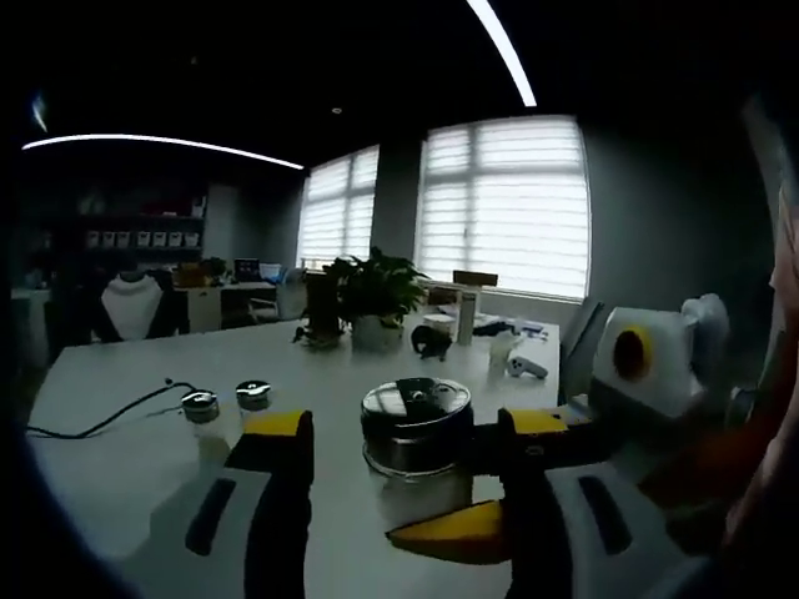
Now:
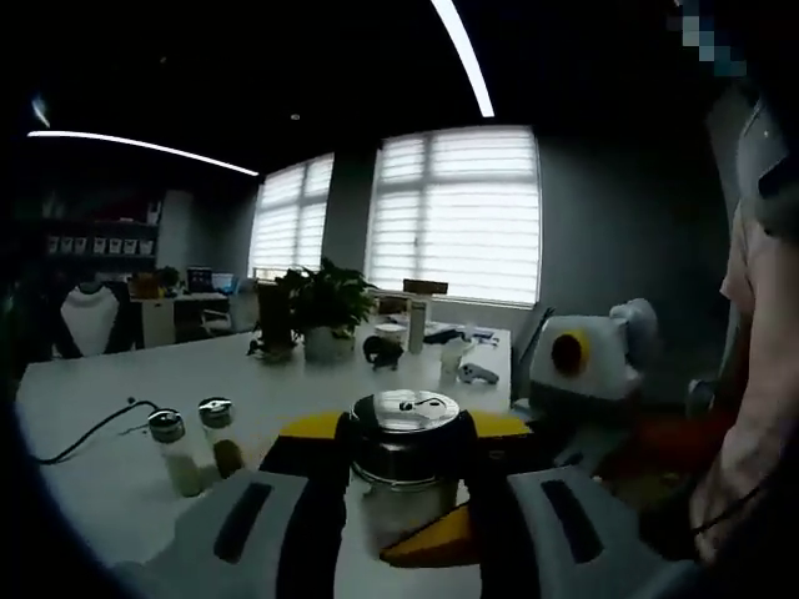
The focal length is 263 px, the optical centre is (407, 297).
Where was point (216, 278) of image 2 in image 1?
[264, 268]
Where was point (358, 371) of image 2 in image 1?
[406, 360]
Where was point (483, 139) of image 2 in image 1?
[528, 129]
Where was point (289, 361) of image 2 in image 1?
[335, 348]
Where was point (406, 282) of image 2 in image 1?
[456, 273]
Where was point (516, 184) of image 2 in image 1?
[562, 175]
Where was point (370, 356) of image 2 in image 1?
[418, 345]
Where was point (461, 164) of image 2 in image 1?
[507, 154]
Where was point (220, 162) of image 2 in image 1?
[263, 157]
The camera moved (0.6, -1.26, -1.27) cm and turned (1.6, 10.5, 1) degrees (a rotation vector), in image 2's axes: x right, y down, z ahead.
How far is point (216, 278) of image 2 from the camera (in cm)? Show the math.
Same point in image 1: (264, 268)
Lens distortion: too large to triangulate
Estimated depth ≈ 272.7 cm
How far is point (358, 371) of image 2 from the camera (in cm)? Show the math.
Same point in image 1: (406, 360)
Lens distortion: small
With the camera's turn undone = (406, 360) rotated by (-1.6, -10.5, -1) degrees = (358, 369)
Disparity in y = 369 − 371 = -2 px, too small to triangulate
Estimated depth ≈ 83.9 cm
